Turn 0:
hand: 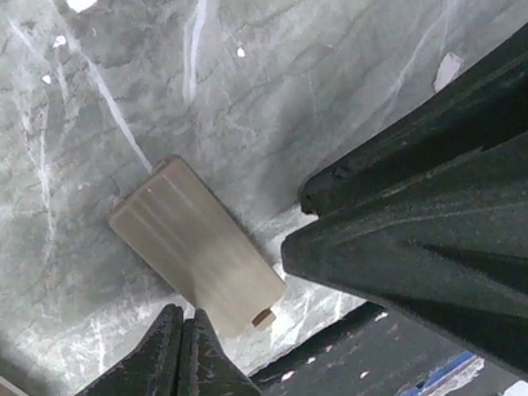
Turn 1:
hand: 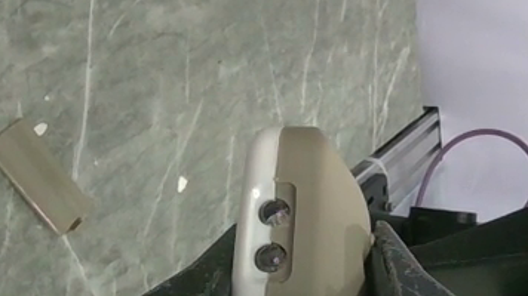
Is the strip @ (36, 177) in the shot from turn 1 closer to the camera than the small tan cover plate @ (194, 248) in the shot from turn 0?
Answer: no
